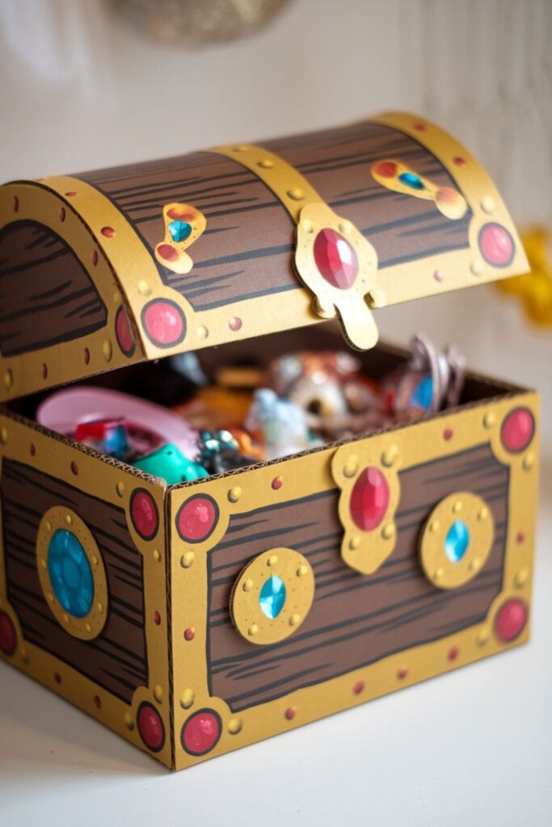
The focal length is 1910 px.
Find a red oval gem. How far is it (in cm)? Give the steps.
Position in the image: (369, 498)
Edges: (365, 530), (373, 467)
Size in pixels = √((373 − 365)² + (530 − 467)²) = 64 px
Actual size ≈ 3.0 cm
Distance from the camera = focal length × actual size ÷ size in pixels = 1910 × 3.0 ÷ 64 = 89.5 cm
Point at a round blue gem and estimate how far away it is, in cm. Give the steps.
Position in the image: (70, 573)
Edges: (60, 528), (81, 617)
Size in pixels = √((81 − 60)² + (617 − 528)²) = 91 px
Actual size ≈ 4.2 cm
Distance from the camera = focal length × actual size ÷ size in pixels = 1910 × 4.2 ÷ 91 = 88.2 cm
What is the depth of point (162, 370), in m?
1.019
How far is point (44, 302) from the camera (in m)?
0.864
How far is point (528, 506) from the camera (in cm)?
94.4
